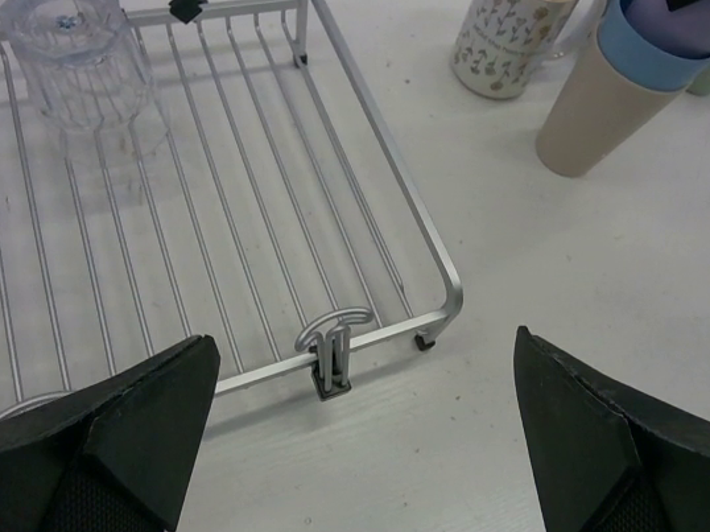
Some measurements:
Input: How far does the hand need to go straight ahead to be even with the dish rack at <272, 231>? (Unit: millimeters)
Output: About 216mm.
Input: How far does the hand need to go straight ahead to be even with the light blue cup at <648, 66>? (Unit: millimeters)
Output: About 278mm.
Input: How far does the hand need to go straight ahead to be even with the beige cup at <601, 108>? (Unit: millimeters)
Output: About 298mm.
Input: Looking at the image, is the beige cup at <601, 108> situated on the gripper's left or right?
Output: Hmm, right.
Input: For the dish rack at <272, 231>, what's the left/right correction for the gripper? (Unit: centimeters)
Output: It's 8.1cm left.
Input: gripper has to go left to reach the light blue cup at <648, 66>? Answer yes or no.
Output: no
